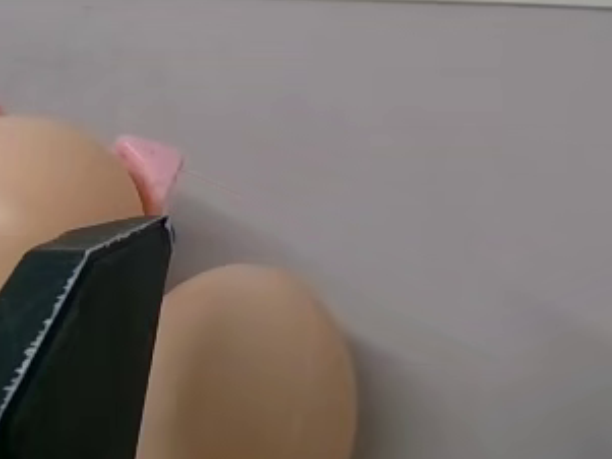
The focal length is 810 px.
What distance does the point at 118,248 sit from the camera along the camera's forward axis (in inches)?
3.24

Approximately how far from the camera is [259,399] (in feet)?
0.376

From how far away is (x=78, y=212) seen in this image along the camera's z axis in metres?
0.122

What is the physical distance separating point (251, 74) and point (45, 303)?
13.4 cm

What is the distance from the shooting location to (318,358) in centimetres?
12.2

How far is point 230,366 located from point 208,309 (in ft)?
0.036

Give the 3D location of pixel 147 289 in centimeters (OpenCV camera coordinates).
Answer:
(-1.8, 0.7, 9.5)

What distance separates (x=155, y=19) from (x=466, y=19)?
0.268 feet

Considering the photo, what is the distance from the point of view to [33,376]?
62 mm

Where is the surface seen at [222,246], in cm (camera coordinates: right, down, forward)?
(-1.6, 0.3, 16.3)

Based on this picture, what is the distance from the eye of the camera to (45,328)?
0.066 m

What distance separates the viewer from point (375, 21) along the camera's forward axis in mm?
209

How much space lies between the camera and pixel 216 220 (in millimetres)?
167

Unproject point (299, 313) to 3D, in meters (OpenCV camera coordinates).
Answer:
(-0.001, 0.013, 0.125)

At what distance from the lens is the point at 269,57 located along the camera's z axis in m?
0.199
